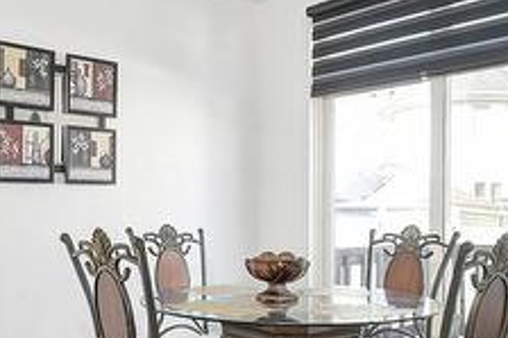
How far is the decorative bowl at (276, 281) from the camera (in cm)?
255.1
